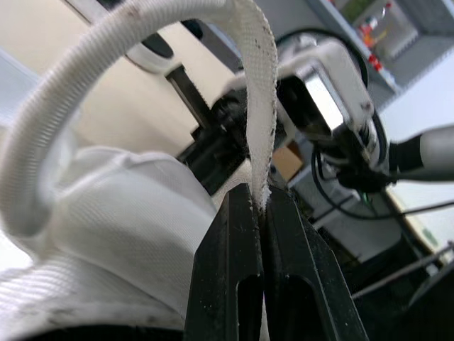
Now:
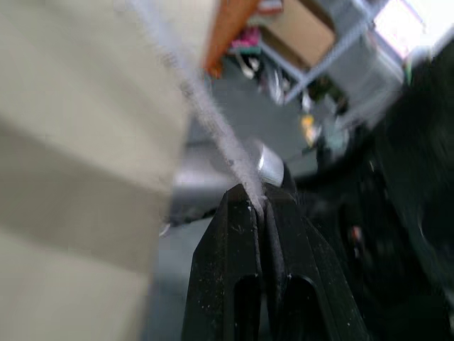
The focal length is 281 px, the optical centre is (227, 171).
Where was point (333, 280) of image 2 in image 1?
on the gripper
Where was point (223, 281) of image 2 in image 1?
on the gripper
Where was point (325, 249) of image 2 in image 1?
on the gripper
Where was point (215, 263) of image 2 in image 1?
on the gripper
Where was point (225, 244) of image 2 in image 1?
on the gripper
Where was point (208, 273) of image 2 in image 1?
on the gripper
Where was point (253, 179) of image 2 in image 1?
moved
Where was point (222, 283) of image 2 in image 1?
on the gripper
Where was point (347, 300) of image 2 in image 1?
on the gripper
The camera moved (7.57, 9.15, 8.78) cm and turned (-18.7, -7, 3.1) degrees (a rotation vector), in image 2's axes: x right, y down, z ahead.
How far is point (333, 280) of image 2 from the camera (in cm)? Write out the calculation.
Match in image 1: it moves with the camera, so can't triangulate
Depth ~ 6.2 cm
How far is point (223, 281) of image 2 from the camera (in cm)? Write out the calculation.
Match in image 1: it moves with the camera, so can't triangulate
Depth ~ 6.1 cm
